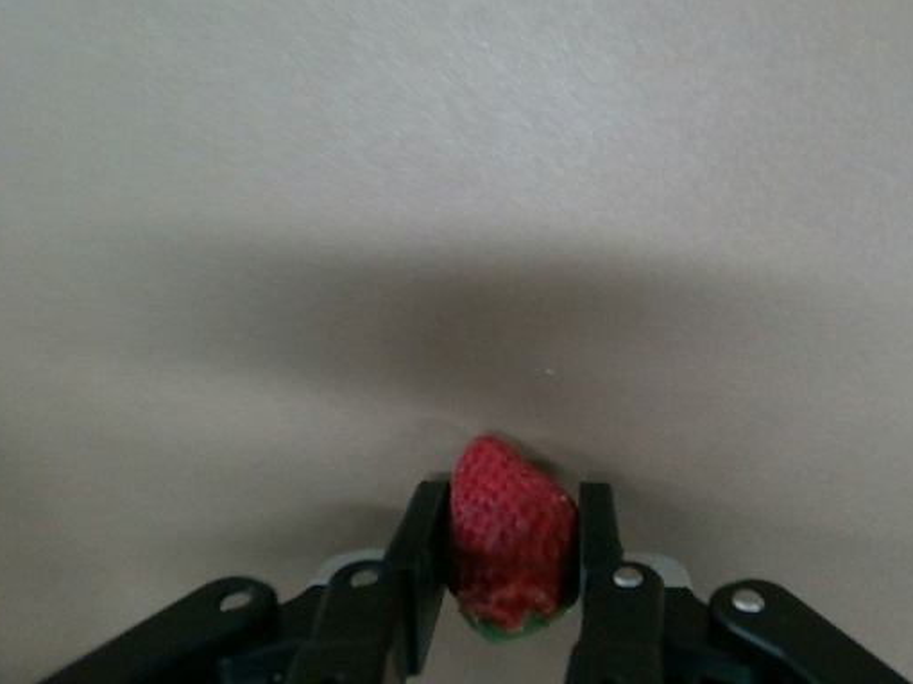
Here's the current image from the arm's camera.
Looking at the red strawberry, how wide is it? Tell me briefly.
Maybe 26 millimeters.
Can u tell how long the red strawberry is
Tell me briefly.
Around 36 millimeters long.
